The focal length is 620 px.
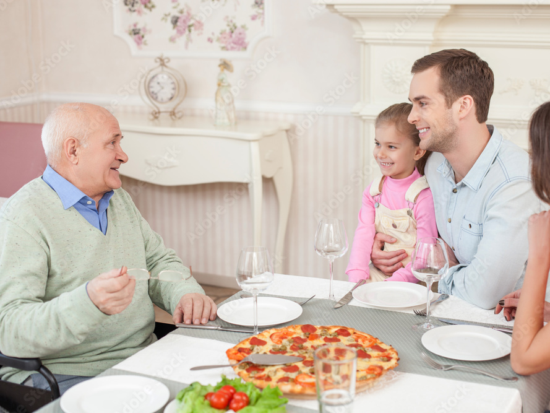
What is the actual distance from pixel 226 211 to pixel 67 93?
4.44 feet

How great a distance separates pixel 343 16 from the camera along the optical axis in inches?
114

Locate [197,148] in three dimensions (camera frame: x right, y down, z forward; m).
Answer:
(-0.40, -0.30, 3.21)

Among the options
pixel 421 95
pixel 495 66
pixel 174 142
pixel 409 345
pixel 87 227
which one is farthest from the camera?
pixel 174 142

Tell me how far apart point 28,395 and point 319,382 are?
870 millimetres

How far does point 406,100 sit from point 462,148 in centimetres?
110

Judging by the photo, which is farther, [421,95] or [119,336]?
[421,95]

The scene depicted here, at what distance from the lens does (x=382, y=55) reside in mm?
2916

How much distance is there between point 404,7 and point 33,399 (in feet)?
6.99

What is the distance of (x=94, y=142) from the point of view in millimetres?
1641

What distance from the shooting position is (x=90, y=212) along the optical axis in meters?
1.64

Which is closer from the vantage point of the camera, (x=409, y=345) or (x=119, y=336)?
(x=409, y=345)

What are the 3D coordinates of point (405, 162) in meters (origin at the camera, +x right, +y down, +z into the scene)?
(0.45, -0.15, 2.16)

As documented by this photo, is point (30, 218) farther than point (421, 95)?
No

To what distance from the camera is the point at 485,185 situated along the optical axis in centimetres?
181

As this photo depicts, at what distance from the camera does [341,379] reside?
910mm

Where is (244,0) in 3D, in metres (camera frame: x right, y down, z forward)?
(-0.17, -1.13, 3.42)

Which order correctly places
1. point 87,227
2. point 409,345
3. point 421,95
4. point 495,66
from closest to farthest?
point 409,345, point 87,227, point 421,95, point 495,66

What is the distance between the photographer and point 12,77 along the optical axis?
12.9 feet

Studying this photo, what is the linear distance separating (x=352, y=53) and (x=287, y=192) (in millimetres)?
823

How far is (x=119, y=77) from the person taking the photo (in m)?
3.88

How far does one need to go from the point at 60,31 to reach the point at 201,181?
161 centimetres

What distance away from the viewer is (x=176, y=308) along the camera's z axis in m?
1.57
